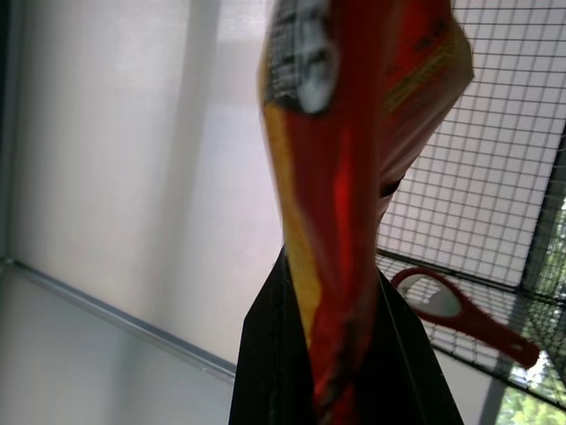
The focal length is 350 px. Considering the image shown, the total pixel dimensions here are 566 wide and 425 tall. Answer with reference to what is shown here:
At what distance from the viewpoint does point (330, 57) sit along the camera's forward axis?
7.1 centimetres

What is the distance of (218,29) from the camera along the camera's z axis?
0.696 meters

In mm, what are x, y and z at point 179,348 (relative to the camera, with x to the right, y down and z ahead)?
(-245, 316, 817)

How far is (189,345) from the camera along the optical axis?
2.662 ft

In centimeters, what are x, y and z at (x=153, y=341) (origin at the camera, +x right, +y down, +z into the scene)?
(-31.5, 30.8, 84.0)

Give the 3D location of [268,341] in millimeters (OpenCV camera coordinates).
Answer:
(-3, 24, 65)

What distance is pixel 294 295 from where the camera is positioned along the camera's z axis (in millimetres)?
69

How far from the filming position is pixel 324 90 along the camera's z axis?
7.1cm

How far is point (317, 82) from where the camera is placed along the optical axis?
72 mm

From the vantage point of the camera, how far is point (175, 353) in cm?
81.8

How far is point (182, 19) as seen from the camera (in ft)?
2.372

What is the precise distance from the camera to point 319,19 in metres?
0.071
